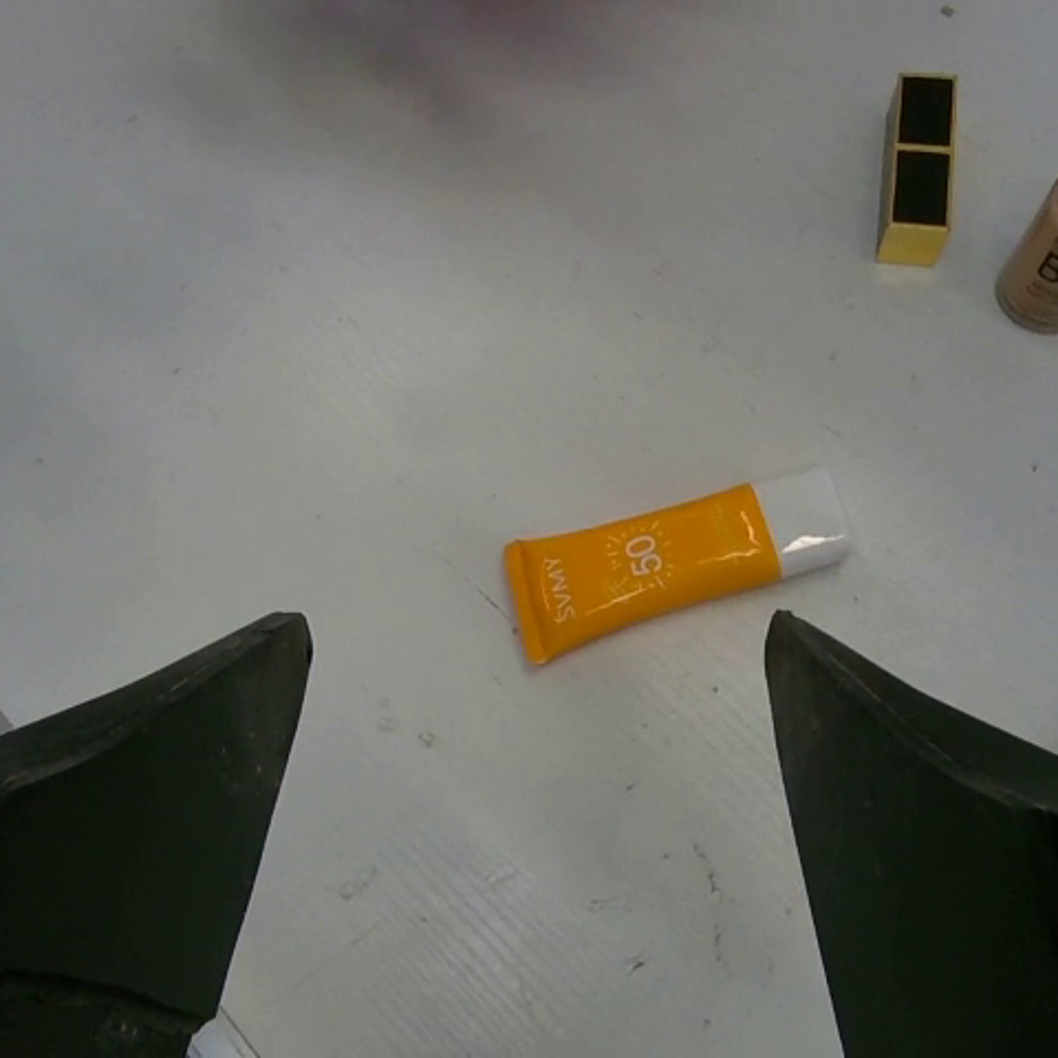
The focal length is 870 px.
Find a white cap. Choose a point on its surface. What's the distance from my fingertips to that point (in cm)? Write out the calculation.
Where the fingertips would meet: pixel (534, 638), depth ≈ 14.9 cm
White cap: pixel (799, 505), depth ≈ 29.2 cm
Ahead = object depth − fingertip depth = 29.2 − 14.9 = 14.3 cm
Right of the fingertips ≈ 8.3 cm
Down from the fingertips ≈ -2.9 cm
Total distance = √(ahead² + right² + down²) = √(14.3² + 8.3² + (-2.9)²) = 16.8 cm
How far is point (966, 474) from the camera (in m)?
0.309
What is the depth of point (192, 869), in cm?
10.7
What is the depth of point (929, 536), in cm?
30.3
